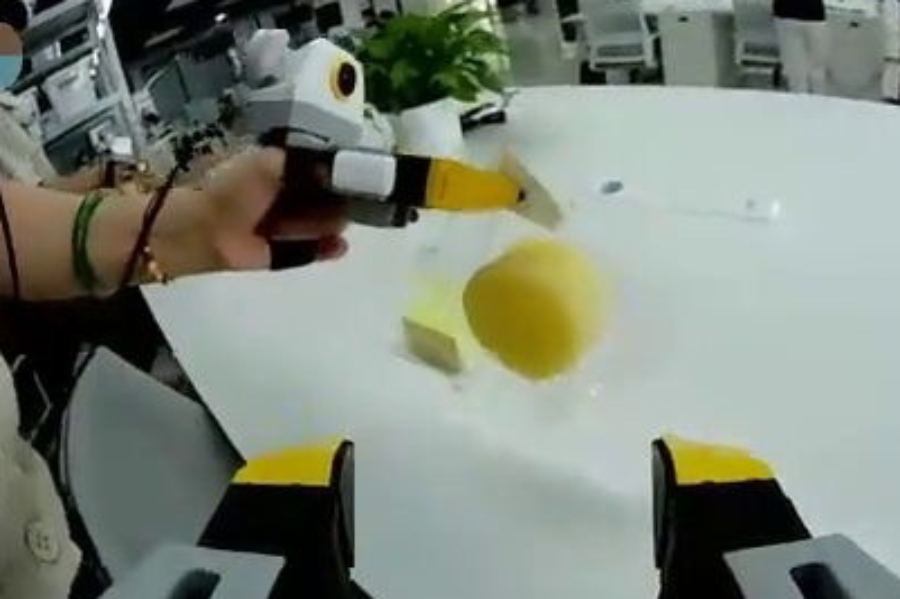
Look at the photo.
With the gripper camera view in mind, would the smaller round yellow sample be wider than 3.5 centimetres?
yep
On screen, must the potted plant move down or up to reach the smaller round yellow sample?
down
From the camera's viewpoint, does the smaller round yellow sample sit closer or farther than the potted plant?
closer
